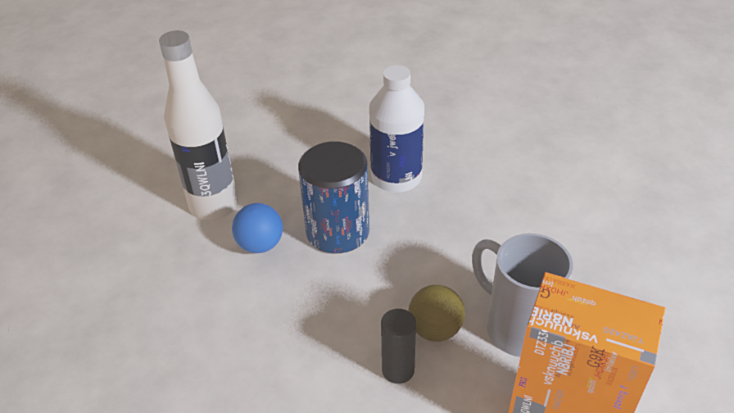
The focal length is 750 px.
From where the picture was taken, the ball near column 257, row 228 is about 31.8 in away.
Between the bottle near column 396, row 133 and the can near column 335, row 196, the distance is 4.8 in.
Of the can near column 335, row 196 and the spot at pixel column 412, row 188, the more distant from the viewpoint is the spot at pixel column 412, row 188.
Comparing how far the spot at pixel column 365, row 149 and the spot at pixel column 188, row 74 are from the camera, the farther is the spot at pixel column 365, row 149.
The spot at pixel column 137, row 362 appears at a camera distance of 29.5 in.
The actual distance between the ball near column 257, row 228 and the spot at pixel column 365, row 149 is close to 8.8 in.
